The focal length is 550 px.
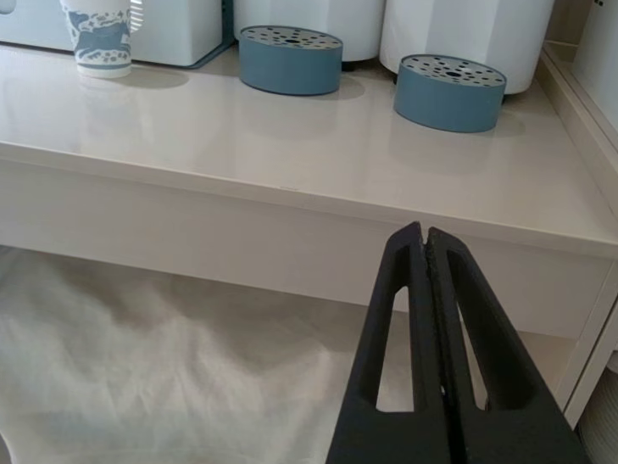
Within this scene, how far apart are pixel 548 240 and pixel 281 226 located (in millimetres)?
210

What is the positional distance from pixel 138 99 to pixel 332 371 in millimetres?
368

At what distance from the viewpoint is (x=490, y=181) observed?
47.1 cm

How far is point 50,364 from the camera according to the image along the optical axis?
2.458 ft

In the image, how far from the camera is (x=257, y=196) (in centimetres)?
43.8

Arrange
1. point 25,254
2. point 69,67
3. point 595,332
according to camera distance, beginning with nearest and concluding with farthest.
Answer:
1. point 595,332
2. point 69,67
3. point 25,254

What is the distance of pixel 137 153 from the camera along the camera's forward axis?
0.468 m

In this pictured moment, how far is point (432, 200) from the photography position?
0.432m

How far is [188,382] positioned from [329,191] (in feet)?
1.282

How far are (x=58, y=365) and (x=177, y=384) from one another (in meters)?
0.162

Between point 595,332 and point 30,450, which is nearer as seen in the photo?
point 595,332

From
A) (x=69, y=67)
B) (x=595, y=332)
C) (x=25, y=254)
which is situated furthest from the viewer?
(x=25, y=254)

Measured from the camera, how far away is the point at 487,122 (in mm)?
580

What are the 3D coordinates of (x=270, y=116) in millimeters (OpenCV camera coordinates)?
(-37, -114, 565)

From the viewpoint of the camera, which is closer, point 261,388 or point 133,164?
point 133,164

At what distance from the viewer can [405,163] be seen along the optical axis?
1.612 ft

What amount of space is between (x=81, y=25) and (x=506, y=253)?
0.469 meters

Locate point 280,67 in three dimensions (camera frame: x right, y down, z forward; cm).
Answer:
(-2.9, -17.7, 61.5)

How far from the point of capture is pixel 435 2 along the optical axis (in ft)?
2.044

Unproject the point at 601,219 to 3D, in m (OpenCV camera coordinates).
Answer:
(0.237, -0.011, 0.422)

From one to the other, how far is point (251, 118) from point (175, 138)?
8.7 cm

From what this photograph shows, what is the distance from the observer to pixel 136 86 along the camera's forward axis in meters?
0.608

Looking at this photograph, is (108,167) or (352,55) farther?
(352,55)
